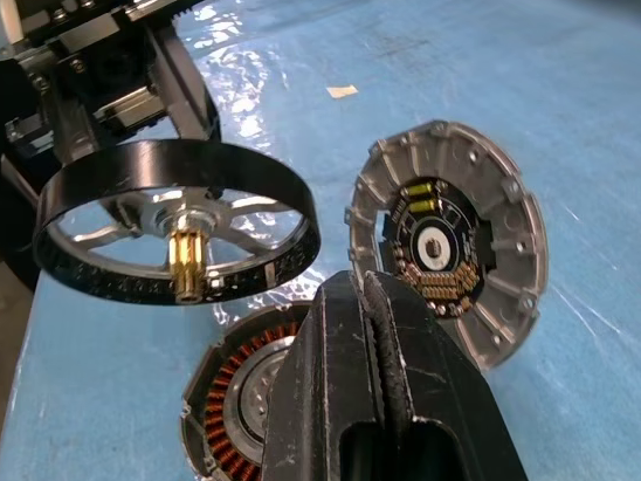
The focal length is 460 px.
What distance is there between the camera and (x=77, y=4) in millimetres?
149

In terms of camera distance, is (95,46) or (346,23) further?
(346,23)

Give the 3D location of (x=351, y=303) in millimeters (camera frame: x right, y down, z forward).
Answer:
(5, 11, 83)

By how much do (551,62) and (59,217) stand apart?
42.4 centimetres

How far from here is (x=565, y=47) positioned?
0.43m

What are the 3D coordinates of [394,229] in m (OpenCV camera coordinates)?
(0.030, -0.004, 0.192)

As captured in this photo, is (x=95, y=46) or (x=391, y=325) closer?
(x=391, y=325)

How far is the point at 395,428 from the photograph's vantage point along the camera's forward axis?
61 mm

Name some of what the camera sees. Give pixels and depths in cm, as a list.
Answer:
- rotor (172, 163): 11.1 cm

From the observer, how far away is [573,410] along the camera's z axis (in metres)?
0.20

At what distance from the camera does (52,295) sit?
0.31 meters

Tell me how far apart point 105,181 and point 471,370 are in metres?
0.09

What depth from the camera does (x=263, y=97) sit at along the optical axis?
477 mm

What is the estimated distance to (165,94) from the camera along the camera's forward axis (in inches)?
6.21

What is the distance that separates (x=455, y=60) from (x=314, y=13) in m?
0.26

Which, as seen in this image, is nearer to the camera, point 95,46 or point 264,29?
point 95,46

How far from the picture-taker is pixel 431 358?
6.7 cm
